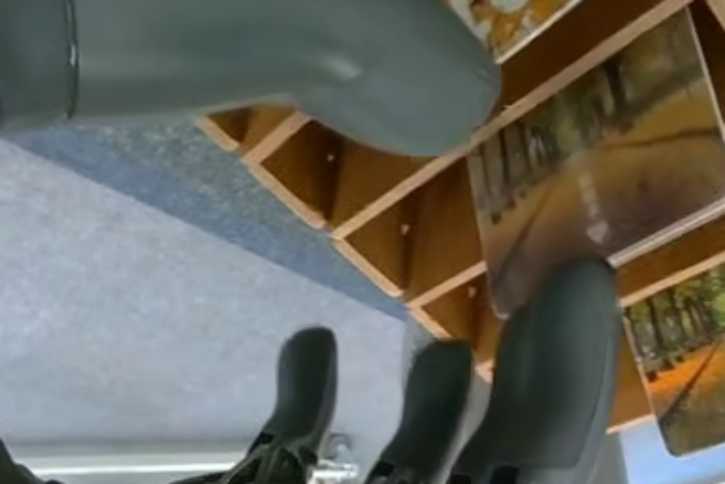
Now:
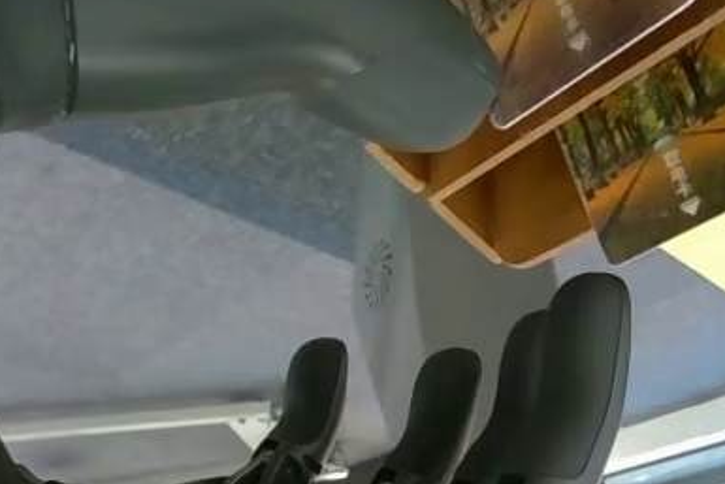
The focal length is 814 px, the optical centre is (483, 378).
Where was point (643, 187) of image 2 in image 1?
[711, 376]
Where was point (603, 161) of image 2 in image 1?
[669, 341]
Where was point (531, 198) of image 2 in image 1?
hidden
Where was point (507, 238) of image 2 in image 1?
hidden
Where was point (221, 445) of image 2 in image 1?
out of view
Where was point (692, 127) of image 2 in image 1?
out of view
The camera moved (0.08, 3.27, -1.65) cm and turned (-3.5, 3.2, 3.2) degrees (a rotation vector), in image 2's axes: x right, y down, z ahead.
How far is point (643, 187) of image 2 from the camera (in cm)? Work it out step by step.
Match in image 1: (711, 376)
Lens distortion: small
Without the rotation = (711, 376) rotated by (3.5, -3.2, -3.2) degrees = (661, 315)
Disparity in y = 315 - 187 = 128 px
Pixels from centre = 315 - 378 = -63 px
Depth = (focal length * move down - pixels from centre * move ahead) / disparity = (814 * 3.27 - (-63) * (-1.65)) / 128 = (2661.78 - 103.95) / 128 = 2557.83 / 128 = 20.0 cm
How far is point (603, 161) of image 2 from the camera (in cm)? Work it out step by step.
Match in image 1: (669, 341)
Lens distortion: small
Without the rotation = (669, 341) rotated by (3.5, -3.2, -3.2) degrees = (619, 283)
Disparity in y = 283 - 161 = 122 px
Pixels from centre = 283 - 378 = -95 px
Depth = (focal length * move down - pixels from centre * move ahead) / disparity = (814 * 3.27 - (-95) * (-1.65)) / 122 = (2661.78 - 156.75) / 122 = 2505.03 / 122 = 20.5 cm
